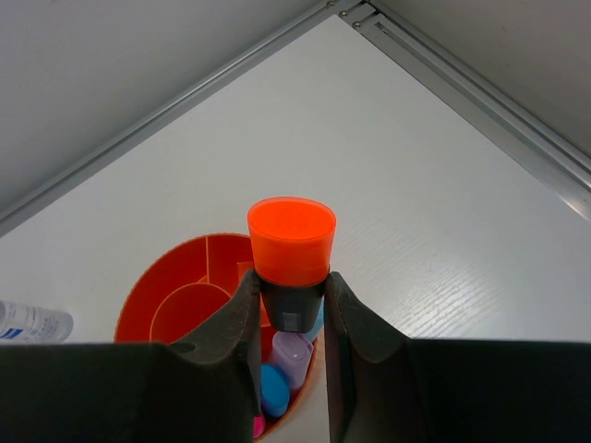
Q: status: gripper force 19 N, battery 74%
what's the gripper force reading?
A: 19 N
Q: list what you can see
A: gripper fingers, orange-topped dark object, round red-orange container with colorful items, white cylinder, white surface, metal rails
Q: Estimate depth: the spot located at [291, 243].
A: From the viewpoint of this photo, the spot located at [291, 243] is 115 millimeters away.
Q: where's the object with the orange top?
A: It's between the tips of the two black gripper fingers.
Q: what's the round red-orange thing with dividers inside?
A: It's a round container split into compartments.
